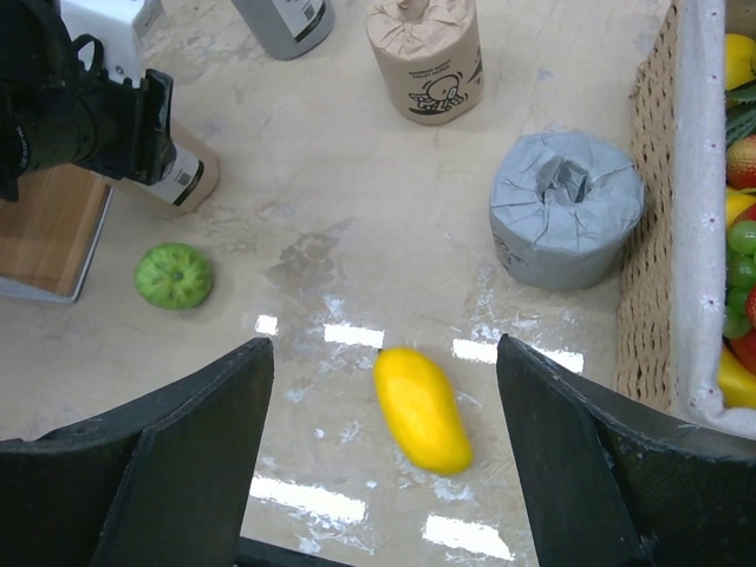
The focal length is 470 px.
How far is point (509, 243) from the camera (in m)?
0.380
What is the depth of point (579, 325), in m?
0.427
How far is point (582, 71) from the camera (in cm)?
49.9
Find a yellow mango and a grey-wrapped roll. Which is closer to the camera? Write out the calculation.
Yellow mango: pixel (422, 408), depth ≈ 38.7 cm
Grey-wrapped roll: pixel (568, 208), depth ≈ 33.7 cm
Depths: 33.7 < 38.7
Closer: grey-wrapped roll
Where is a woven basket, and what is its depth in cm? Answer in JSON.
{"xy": [651, 236], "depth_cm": 35.4}
